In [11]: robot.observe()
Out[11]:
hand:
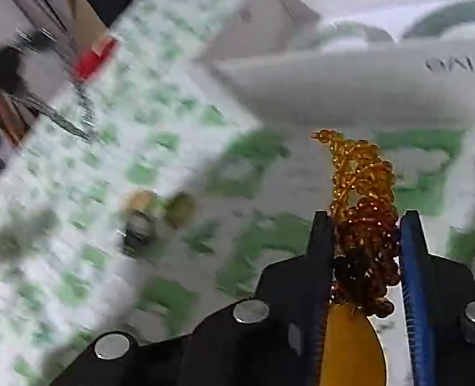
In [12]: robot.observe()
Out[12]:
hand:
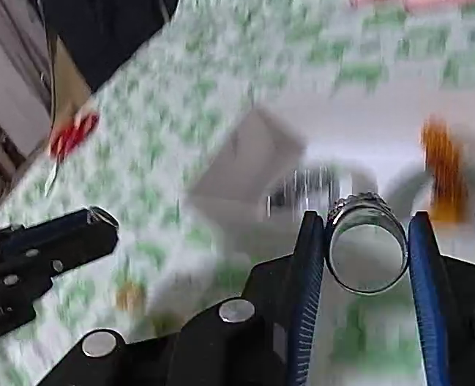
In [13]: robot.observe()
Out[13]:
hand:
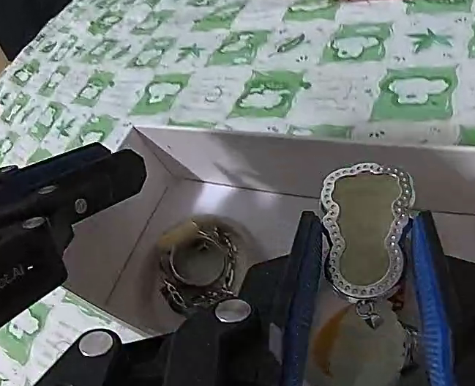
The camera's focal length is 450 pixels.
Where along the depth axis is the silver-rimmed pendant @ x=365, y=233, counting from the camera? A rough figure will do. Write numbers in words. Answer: Five inches.
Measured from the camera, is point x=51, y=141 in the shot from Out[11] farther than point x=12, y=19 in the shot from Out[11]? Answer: No.
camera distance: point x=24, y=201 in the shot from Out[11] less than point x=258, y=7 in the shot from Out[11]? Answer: No.
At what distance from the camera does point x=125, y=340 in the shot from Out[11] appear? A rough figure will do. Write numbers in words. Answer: Three inches.
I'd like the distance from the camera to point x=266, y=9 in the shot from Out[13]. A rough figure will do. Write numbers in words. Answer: Thirteen inches.
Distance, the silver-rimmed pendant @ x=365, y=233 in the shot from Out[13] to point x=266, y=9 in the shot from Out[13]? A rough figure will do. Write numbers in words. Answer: Eleven inches.
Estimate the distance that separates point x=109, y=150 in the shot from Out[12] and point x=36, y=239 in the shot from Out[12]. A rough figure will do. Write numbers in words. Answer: Twelve inches.
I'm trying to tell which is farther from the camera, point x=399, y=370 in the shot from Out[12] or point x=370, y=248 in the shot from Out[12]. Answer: Point x=399, y=370 in the shot from Out[12].
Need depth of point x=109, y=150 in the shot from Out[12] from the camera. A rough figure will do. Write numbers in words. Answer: Twenty inches.
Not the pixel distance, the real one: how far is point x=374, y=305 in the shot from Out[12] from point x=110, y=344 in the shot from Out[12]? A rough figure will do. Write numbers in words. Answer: Six inches.
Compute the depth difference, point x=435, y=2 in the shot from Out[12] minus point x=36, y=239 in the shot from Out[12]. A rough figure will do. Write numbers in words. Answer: Five inches.
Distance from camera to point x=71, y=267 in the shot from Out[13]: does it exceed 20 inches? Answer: No.
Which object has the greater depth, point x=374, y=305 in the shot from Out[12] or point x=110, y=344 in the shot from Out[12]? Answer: Point x=374, y=305 in the shot from Out[12].
